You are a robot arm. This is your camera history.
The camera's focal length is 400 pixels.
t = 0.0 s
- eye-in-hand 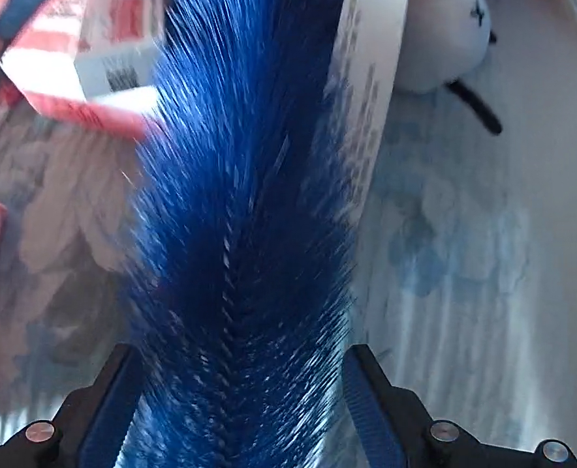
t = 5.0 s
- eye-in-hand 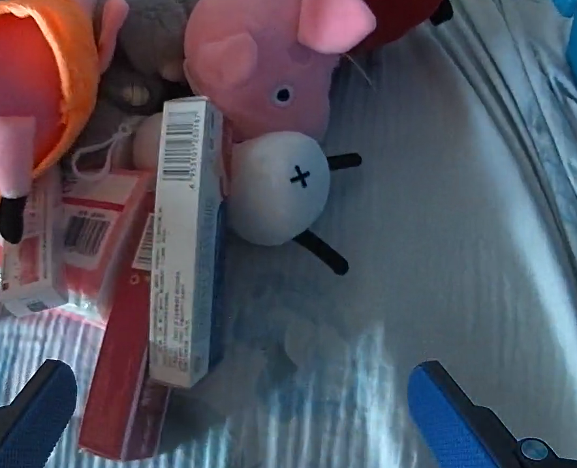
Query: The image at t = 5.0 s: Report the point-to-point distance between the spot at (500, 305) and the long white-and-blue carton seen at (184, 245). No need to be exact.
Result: 17 cm.
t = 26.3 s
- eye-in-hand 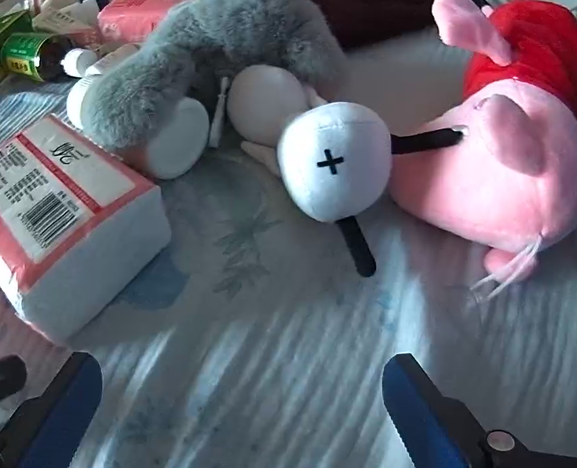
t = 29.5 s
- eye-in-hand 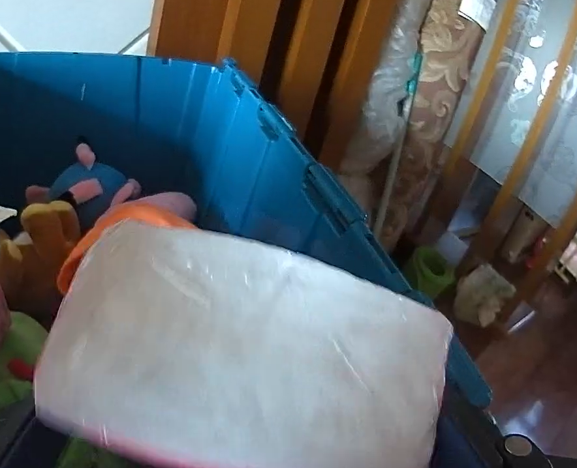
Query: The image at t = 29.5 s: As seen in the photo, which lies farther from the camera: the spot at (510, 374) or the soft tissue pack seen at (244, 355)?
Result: The spot at (510, 374).
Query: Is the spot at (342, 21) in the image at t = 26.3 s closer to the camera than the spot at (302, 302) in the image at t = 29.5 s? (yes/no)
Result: No.
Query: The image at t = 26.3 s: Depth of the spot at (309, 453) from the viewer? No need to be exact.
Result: 15 cm.
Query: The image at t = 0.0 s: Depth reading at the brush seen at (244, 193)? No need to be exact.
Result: 10 cm.
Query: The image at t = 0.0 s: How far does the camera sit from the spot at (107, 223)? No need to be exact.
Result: 17 cm.
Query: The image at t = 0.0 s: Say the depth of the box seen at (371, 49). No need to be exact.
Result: 12 cm.
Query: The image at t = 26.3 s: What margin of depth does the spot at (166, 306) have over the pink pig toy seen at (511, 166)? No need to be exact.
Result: 4 cm.
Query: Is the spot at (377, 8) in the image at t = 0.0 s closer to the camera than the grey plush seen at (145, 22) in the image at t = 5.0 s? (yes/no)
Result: Yes.
